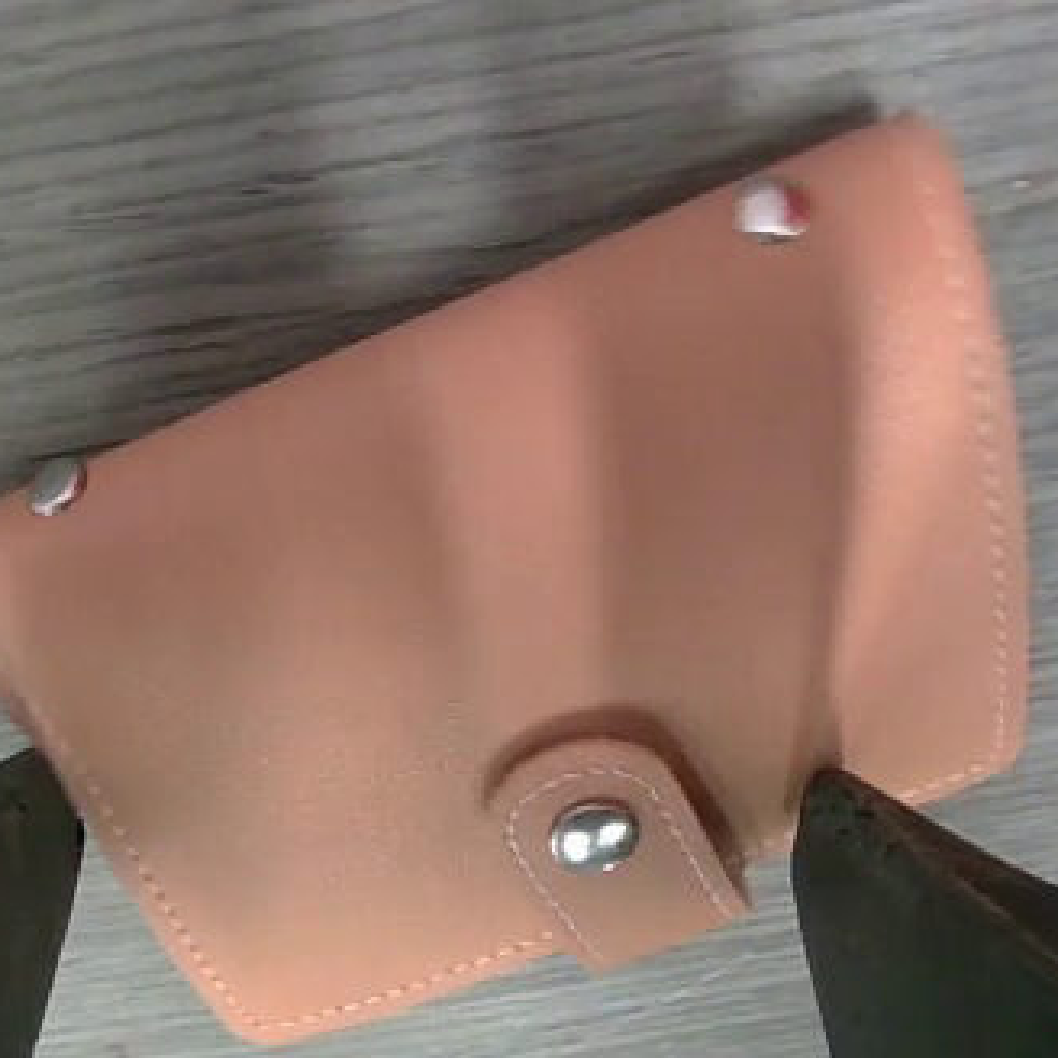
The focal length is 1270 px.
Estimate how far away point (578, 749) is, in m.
0.137
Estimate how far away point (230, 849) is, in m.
0.143
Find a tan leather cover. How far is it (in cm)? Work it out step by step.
Pixel: (646, 530)
Edge pixels: (95, 824), (1014, 430)
Span in the image = sqrt((1014 - 95)^2 + (824 - 430)^2) = 1000 px
Real span ≈ 10.5 cm
Distance = focal length * real span / span in the image = 1270 * 10.5 / 1000 = 13.3 cm
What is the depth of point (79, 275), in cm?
12.6
